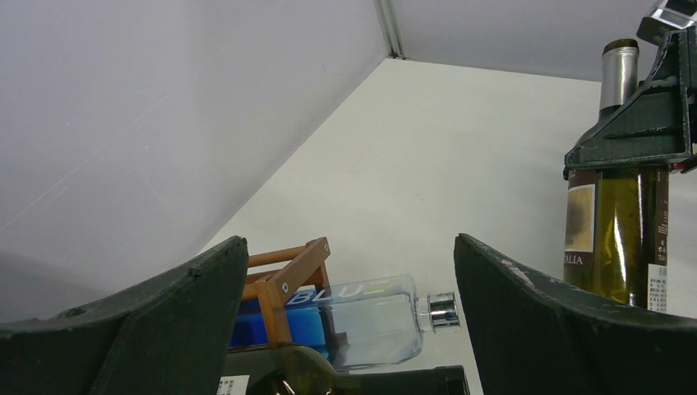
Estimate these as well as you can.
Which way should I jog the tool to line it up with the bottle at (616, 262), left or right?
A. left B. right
B.
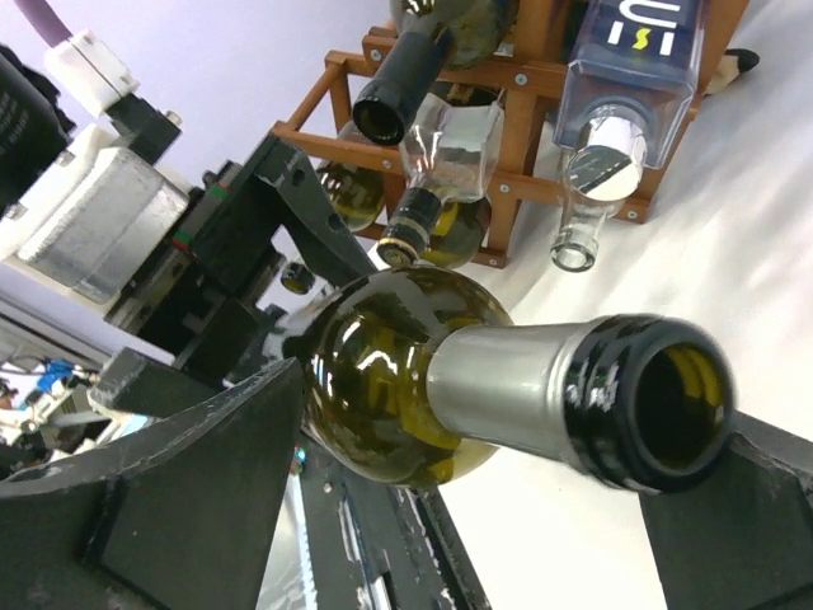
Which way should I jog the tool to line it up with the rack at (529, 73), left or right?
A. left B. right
B.
